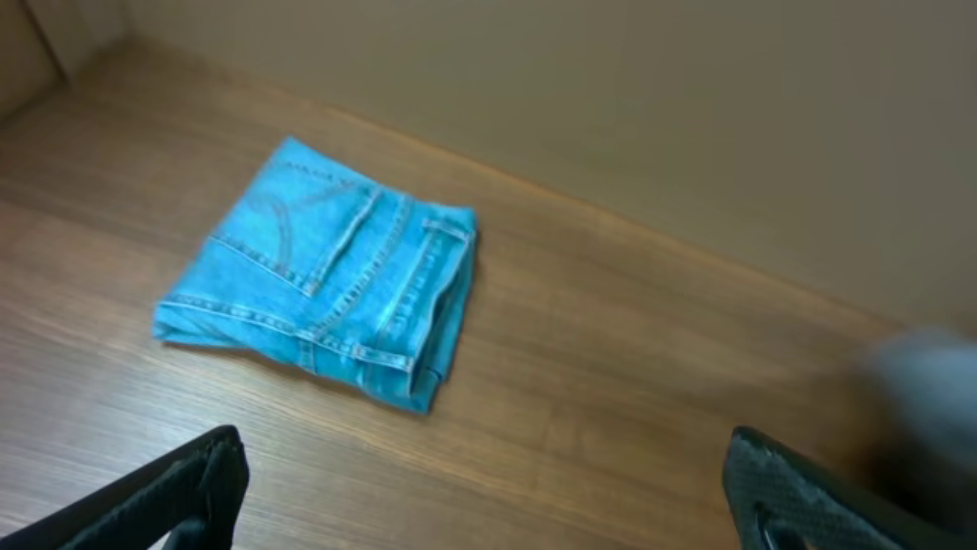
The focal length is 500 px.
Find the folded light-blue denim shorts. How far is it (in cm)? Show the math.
Location: (330, 275)
Edges: (212, 235), (464, 306)
Size in pixels = √((464 − 212)² + (306 − 235)²) = 262 px
Physical size ≈ 24.5 cm
Distance from the camera = focal length × physical size ÷ size in pixels = 500 × 24.5 ÷ 262 = 46.8 cm
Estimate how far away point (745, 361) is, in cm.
57.2
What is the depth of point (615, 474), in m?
0.465
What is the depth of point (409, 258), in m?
0.477
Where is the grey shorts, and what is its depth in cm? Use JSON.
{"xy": [916, 413], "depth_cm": 59.2}
